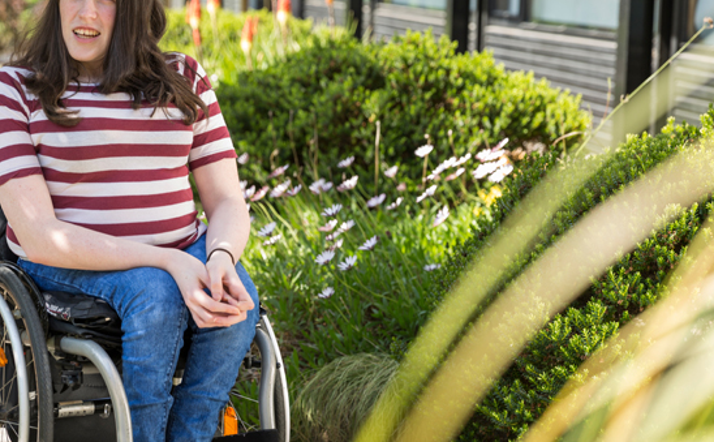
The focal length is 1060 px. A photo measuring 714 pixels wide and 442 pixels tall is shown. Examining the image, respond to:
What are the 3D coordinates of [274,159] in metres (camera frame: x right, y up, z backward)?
(-0.41, 0.30, -5.26)

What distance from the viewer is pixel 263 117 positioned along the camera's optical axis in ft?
18.0

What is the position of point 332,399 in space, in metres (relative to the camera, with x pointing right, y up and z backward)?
(-0.07, -0.51, -3.04)

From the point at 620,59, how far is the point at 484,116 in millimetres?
1046

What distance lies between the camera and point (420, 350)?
111 inches

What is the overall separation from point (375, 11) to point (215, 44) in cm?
271

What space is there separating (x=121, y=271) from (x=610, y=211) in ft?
3.79

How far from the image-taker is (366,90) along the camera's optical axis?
5194mm

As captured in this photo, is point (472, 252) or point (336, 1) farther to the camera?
point (336, 1)

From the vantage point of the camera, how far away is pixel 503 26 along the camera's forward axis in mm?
7939

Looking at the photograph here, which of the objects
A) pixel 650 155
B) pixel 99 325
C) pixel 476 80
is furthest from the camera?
pixel 476 80

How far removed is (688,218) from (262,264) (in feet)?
6.30

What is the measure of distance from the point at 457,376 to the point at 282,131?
2.77m

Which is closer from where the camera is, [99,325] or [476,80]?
[99,325]

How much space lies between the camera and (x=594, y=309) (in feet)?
7.97

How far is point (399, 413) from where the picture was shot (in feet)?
9.66

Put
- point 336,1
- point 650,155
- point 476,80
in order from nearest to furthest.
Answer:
point 650,155 < point 476,80 < point 336,1

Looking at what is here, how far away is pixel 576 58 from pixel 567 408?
4833mm

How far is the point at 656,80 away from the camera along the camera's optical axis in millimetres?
5791

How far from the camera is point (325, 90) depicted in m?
5.25

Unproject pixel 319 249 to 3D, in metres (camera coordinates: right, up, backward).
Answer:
(-0.14, -0.11, -3.94)

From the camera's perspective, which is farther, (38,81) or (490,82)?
(490,82)

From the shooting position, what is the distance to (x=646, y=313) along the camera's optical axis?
2414mm
